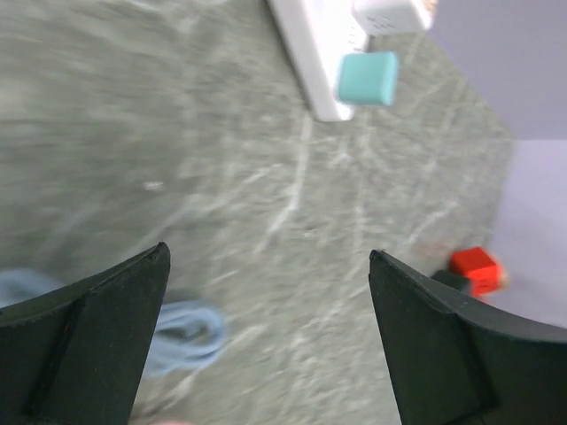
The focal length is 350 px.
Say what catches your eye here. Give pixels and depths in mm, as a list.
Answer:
- teal plug [367, 78]: 295 mm
- socket [306, 44]: 288 mm
- white plug [390, 16]: 294 mm

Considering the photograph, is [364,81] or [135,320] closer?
[135,320]

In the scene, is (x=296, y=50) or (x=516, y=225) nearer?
(x=296, y=50)

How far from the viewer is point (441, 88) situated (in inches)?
20.00

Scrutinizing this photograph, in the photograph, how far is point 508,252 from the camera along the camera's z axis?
2.522 ft

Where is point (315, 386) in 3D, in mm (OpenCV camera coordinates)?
(42, 216, 434)

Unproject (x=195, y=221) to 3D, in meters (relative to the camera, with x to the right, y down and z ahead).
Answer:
(-0.071, 0.006, 0.283)

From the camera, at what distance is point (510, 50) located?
17.91 inches

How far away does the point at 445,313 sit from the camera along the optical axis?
0.266ft

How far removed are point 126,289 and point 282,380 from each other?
0.328 metres

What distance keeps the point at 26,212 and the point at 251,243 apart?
17.5 centimetres

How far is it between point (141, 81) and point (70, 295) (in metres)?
0.189

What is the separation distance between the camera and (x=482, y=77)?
1.778 feet

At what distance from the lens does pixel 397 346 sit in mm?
112

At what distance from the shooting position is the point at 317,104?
0.330 m

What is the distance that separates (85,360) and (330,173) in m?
0.323

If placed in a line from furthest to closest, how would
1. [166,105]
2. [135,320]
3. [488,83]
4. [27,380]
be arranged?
1. [488,83]
2. [166,105]
3. [135,320]
4. [27,380]

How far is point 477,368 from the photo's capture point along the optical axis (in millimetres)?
67
